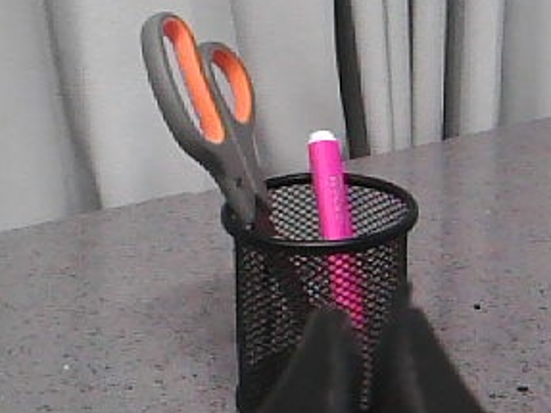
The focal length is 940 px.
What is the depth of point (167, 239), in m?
0.62
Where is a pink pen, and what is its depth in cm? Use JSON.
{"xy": [321, 145], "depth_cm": 45.2}
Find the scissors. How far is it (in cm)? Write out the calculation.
Position in the image: (219, 139)
Edge pixels: (179, 18), (249, 226)
Span in pixels = √((249 − 179)² + (226 − 18)²) = 219 px
Physical span ≈ 10.2 cm
Distance from the camera = focal length × physical span ÷ span in pixels = 940 × 10.2 ÷ 219 = 43.8 cm
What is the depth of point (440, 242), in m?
0.62
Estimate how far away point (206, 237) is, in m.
0.63
